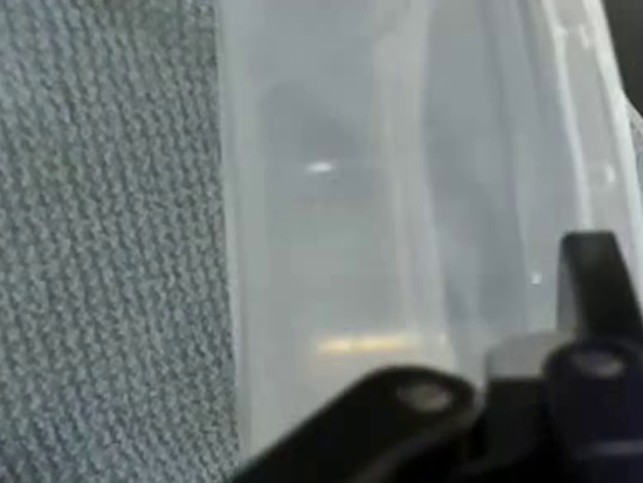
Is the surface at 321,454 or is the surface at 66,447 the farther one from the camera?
the surface at 66,447

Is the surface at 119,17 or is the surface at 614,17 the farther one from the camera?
the surface at 614,17

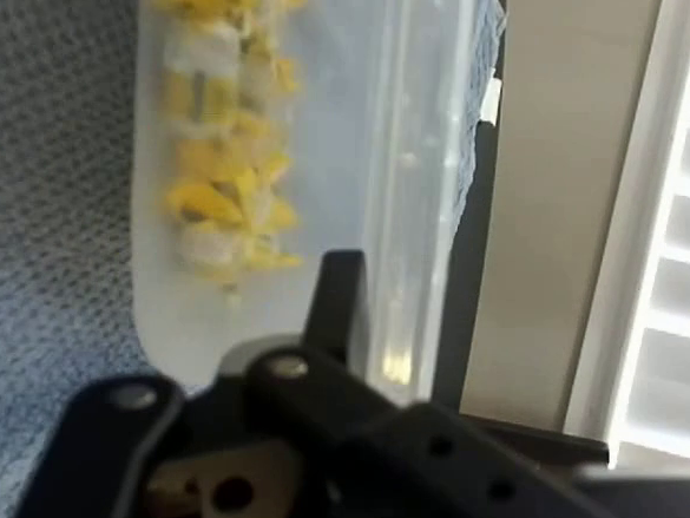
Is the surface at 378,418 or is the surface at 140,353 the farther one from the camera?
the surface at 140,353

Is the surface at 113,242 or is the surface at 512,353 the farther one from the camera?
the surface at 512,353

